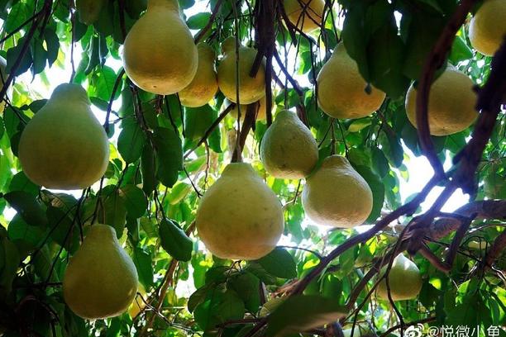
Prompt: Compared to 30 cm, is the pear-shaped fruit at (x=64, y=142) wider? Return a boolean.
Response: False

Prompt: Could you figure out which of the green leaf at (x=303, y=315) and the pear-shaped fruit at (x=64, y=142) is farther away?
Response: pear-shaped fruit

